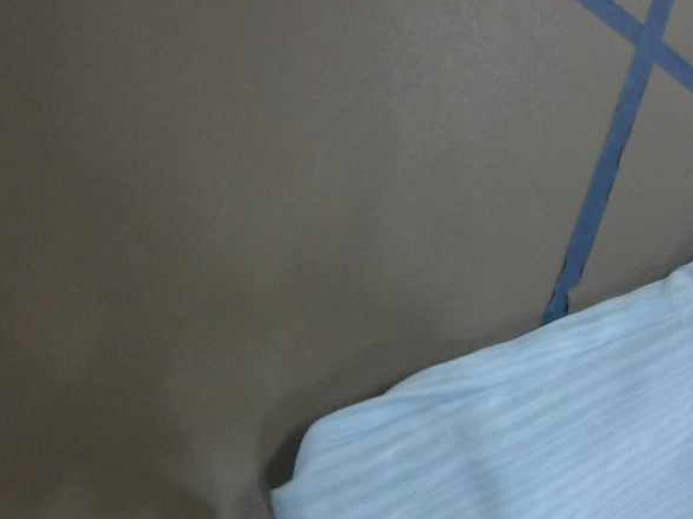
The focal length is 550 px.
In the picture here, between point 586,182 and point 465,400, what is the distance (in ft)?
0.296

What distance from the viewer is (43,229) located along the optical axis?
0.136 metres

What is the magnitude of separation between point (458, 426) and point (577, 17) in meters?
0.149

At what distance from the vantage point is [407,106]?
173 millimetres

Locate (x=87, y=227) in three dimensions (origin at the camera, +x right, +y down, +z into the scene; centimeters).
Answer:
(-6.6, -0.8, 13.9)

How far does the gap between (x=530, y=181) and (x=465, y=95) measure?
37 mm

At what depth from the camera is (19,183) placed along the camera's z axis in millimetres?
134

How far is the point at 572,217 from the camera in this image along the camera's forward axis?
0.194 m

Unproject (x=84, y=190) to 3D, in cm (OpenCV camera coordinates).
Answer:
(-6.6, -1.7, 13.9)

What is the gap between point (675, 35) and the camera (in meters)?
0.215

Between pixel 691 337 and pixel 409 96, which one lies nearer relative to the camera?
pixel 409 96

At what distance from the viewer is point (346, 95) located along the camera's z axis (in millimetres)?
166

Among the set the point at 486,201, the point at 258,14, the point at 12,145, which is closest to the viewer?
the point at 12,145

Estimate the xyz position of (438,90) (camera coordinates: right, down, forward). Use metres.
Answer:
(0.029, -0.054, 0.177)

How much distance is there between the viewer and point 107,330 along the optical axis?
140 millimetres

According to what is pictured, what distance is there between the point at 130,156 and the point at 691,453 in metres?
0.217

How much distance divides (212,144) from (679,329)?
0.174 metres

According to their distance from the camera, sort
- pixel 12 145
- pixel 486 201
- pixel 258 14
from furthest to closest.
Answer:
pixel 486 201
pixel 258 14
pixel 12 145

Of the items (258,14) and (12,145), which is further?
(258,14)

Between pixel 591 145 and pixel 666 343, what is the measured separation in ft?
0.249

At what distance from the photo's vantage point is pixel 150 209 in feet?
0.475

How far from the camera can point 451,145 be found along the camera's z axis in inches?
7.00

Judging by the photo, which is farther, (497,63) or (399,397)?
(497,63)
